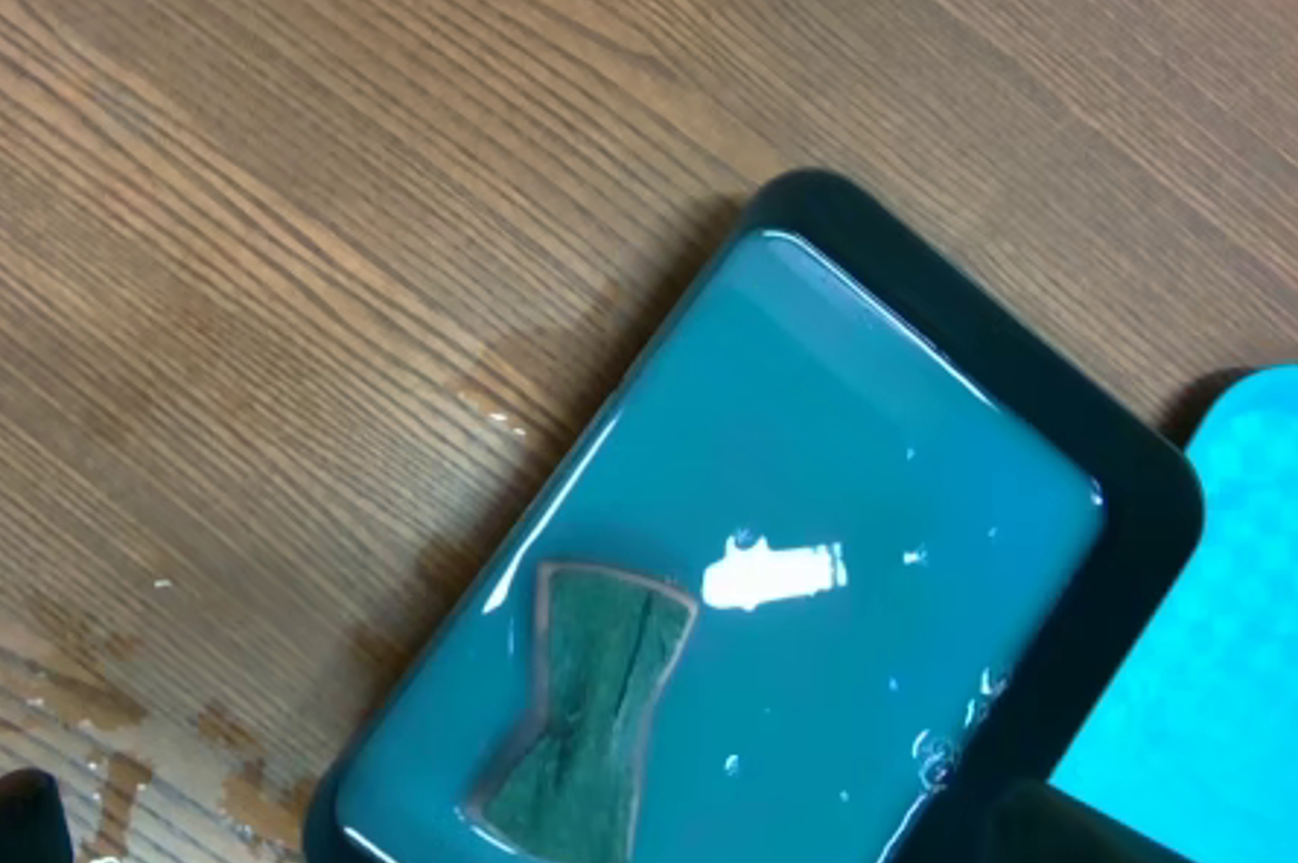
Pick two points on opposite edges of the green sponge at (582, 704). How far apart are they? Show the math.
True size: about 9.3 cm
Opposite edges: (541, 857), (620, 570)
Size in the image = sqrt((620 - 541)^2 + (857 - 570)^2) = 298 px
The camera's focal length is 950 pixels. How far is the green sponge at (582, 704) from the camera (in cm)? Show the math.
Distance = focal length * true size / size in the image = 950 * 9.3 / 298 = 29.6 cm
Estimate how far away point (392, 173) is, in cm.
32.1
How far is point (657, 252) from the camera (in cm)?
33.3
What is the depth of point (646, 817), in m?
0.32
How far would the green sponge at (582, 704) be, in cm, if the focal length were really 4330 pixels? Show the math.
Distance = focal length * true size / size in the image = 4330 * 9.3 / 298 = 135.1 cm
